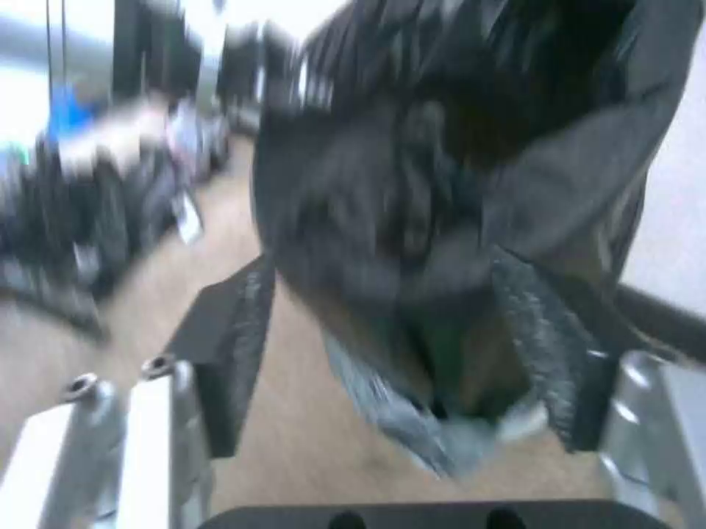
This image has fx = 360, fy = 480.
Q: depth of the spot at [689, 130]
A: 16.6 in
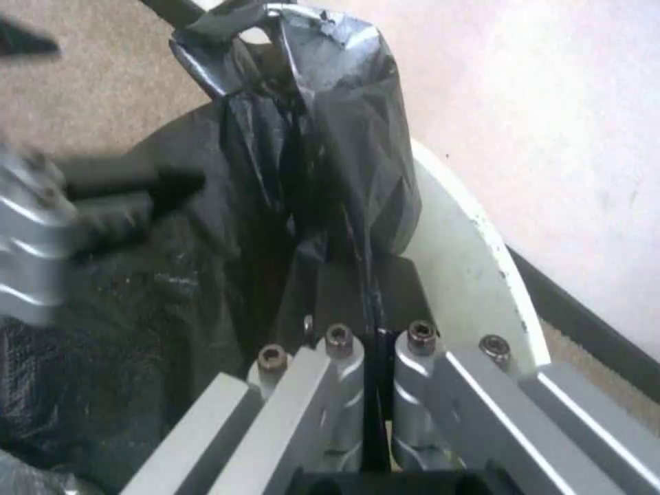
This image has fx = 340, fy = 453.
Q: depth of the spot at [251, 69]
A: 7.2 in
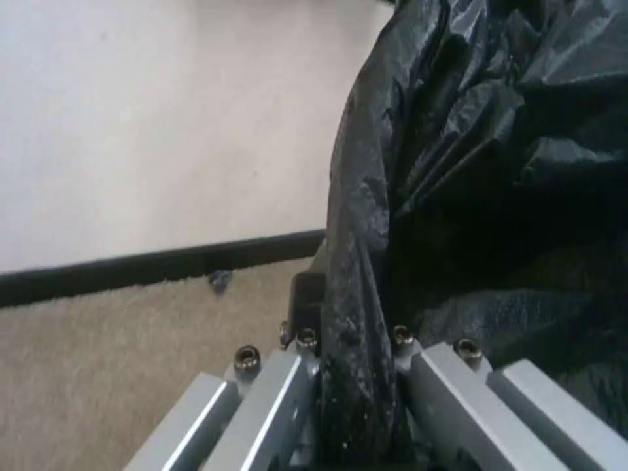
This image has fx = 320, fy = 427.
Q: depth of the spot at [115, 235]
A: 20.6 in
